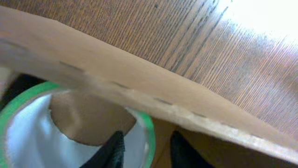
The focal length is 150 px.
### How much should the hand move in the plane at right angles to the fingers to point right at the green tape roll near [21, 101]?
Left 3.3 in / up 0.8 in.

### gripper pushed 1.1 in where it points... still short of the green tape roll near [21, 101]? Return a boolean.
False

